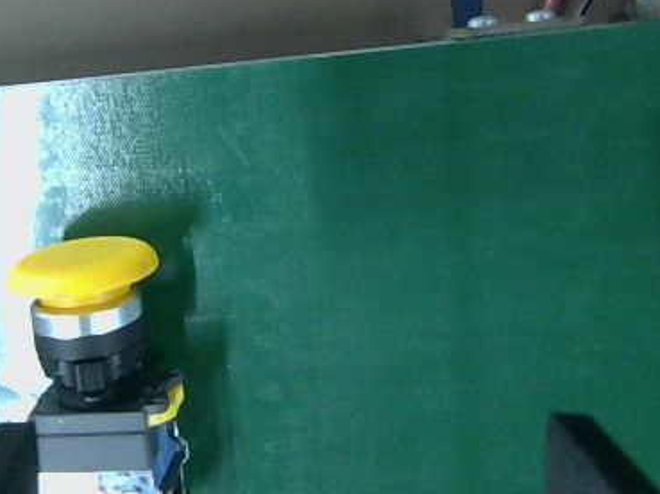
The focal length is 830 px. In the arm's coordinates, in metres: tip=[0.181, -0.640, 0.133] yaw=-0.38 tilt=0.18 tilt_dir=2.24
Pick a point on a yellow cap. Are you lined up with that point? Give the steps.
Yellow cap: pixel (84, 271)
Where the gripper would land: (309, 340)
Gap right in the picture ~ -0.056 m
Gap up in the picture ~ 0.023 m
Picture right, in the arm's axes = (cos(yaw), sin(yaw)) = (cos(-0.38), sin(-0.38)) = (0.929, -0.371)
Picture up, in the arm's axes = (-sin(yaw), cos(yaw)) = (0.371, 0.929)
Move = gap right * picture right + gap up * picture up = -0.056 * (0.929, -0.371) + 0.023 * (0.371, 0.929) = (-0.043, 0.042) m
New position = tip + move = (0.181, -0.640) + (-0.043, 0.042) = (0.138, -0.598) m
Distance to move = sqrt((-0.043)**2 + 0.042**2) = 0.060 m
Lined up (within 0.02 m)? 0.060 >= 0.02, so no
